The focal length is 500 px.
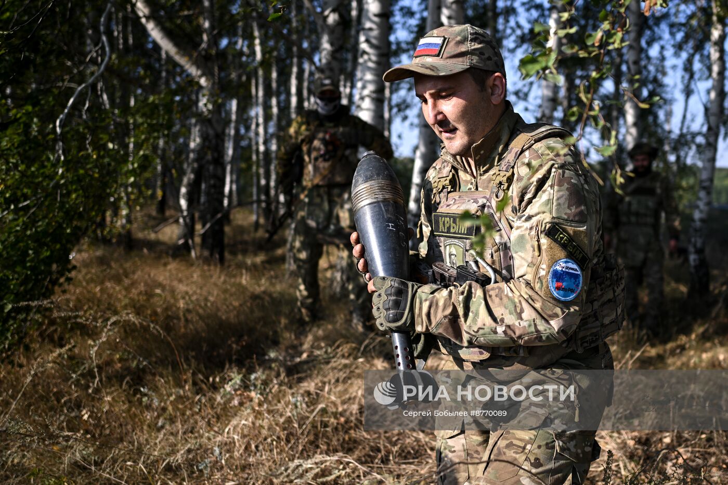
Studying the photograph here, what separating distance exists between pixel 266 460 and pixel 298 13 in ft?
39.6

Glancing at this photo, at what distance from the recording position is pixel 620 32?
92.7 inches

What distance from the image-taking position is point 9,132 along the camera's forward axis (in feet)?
9.79

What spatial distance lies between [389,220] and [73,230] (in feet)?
7.97

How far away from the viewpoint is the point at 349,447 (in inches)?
118

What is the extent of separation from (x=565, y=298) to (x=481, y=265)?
0.38 metres

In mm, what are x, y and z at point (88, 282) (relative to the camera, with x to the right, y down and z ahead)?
(-2939, 422, 5305)

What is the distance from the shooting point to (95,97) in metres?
7.04

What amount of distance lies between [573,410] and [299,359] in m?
2.76

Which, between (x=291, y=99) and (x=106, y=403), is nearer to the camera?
(x=106, y=403)

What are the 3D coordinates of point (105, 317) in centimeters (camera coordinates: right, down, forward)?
(-211, 61, 406)

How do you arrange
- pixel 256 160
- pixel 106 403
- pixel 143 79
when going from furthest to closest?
1. pixel 256 160
2. pixel 143 79
3. pixel 106 403

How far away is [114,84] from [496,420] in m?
8.97

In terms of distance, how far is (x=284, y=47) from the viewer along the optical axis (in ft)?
44.8

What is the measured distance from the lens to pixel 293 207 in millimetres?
5664

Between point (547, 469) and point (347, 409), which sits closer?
point (547, 469)

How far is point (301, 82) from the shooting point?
14.5 metres

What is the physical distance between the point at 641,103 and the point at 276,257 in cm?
769

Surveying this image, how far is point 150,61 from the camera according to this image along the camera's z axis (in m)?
17.2

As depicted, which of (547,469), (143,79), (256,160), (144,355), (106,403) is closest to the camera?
(547,469)

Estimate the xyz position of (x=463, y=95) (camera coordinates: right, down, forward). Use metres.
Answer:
(0.35, -0.52, 1.75)

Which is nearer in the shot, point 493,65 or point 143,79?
point 493,65

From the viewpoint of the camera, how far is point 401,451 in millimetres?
2998
